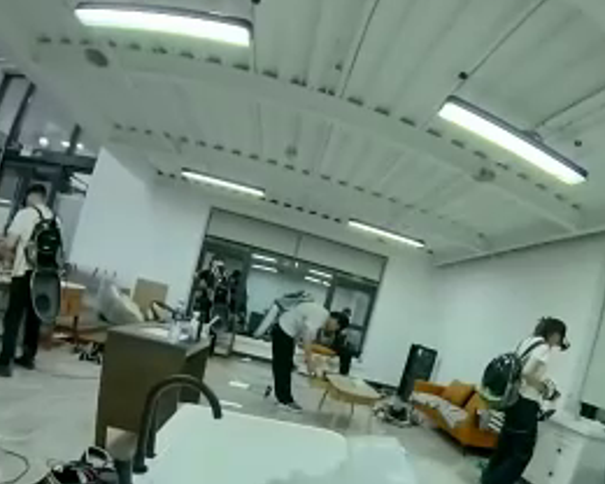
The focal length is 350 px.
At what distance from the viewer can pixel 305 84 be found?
119.45 inches

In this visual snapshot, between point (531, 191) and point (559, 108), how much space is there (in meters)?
1.151

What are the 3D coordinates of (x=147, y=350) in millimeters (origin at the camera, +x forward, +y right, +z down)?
(1813, -846, 529)

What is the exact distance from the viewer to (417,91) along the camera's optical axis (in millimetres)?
2623

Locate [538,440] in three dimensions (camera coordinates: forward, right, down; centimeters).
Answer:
(221.4, 202.0, 160.9)

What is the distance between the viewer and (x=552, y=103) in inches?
82.05

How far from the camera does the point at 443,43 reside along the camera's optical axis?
2076mm

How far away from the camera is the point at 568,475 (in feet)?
5.779

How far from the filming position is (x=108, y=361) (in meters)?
1.787

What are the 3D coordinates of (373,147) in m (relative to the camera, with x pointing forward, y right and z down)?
(3.679, 0.690, -0.978)

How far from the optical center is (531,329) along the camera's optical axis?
11.809 ft

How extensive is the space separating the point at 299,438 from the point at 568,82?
8.387 ft

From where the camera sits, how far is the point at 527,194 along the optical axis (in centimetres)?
303.0

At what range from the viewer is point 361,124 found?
9.851ft

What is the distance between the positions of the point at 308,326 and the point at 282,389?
2.581 feet
